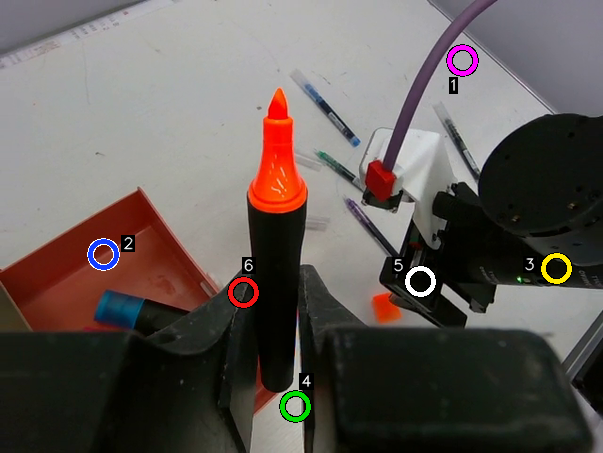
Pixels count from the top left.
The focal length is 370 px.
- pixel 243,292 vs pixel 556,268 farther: Pixel 556,268
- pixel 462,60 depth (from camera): 593 mm
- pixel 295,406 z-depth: 369 mm
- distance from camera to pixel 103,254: 321 mm
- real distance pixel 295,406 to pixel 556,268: 266 mm
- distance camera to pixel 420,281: 264 mm
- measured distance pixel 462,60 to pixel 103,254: 594 mm
